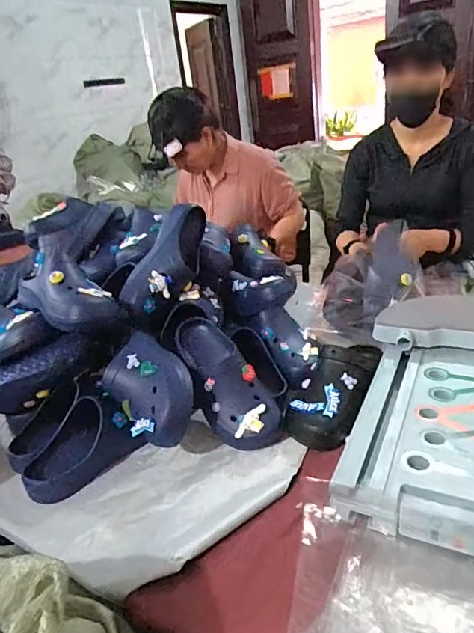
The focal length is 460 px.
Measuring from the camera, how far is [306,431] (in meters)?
0.72

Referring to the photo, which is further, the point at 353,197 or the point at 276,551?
the point at 353,197

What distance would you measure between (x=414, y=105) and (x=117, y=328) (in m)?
1.02

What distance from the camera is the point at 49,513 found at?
688mm

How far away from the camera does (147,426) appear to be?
70.4 cm

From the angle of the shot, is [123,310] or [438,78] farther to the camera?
[438,78]

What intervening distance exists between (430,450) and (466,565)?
135mm

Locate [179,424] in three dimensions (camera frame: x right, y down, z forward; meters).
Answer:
(-0.090, 0.168, 0.722)

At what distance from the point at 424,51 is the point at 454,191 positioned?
40.8 centimetres

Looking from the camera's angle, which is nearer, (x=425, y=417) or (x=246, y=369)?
(x=425, y=417)

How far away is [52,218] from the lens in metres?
1.20

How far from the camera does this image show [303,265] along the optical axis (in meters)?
2.05

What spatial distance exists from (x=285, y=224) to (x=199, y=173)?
1.212 ft

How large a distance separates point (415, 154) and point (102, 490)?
121.5cm

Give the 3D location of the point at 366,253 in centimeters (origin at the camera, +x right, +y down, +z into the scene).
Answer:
(33.9, -16.5, 121.2)

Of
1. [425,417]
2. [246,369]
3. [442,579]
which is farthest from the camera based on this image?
[246,369]

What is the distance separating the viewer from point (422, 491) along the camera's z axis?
557mm

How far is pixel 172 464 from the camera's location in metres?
0.75

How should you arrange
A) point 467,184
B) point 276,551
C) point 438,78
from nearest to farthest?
1. point 276,551
2. point 438,78
3. point 467,184

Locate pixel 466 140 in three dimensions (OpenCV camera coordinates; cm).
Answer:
(64.4, -49.5, 130.2)

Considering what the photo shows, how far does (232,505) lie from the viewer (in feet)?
2.11

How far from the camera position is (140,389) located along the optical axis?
0.74 m

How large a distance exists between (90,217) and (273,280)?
46.9cm
